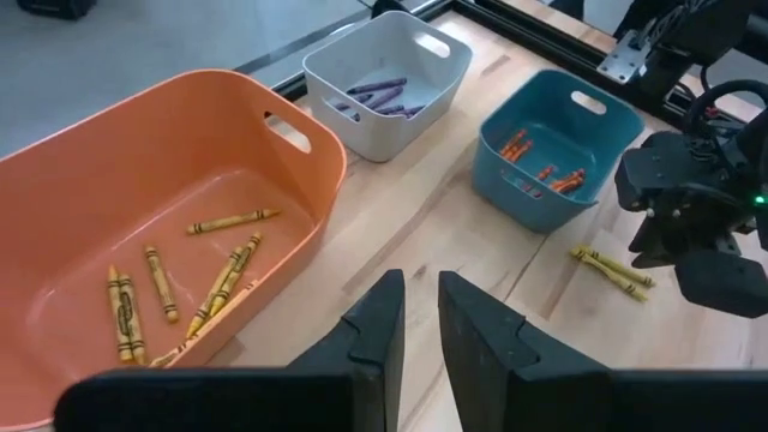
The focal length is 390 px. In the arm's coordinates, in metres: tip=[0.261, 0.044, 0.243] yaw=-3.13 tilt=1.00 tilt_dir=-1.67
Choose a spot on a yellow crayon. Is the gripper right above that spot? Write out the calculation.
Yellow crayon: at (153, 257)
Going straight down, the gripper lands at: (348, 428)
Offset right in the image ≈ -0.192 m
Offset up in the image ≈ 0.136 m
Image right, in the arm's axes = (cos(yaw), sin(yaw)) = (cos(-3.13), sin(-3.13)) = (-1.000, -0.012)
Image up, in the arm's axes = (-sin(yaw), cos(yaw)) = (0.012, -1.000)
Move = offset right × image right + offset up × image up = -0.192 × (-1.000, -0.012) + 0.136 × (0.012, -1.000) = (0.194, -0.134) m
Target = tip + move = (0.261, 0.044) + (0.194, -0.134) = (0.455, -0.090) m
Length of the move = √(0.194² + (-0.134)²) = 0.236 m
Lined up (within 0.02 m)? 0.236 ≥ 0.02, so no
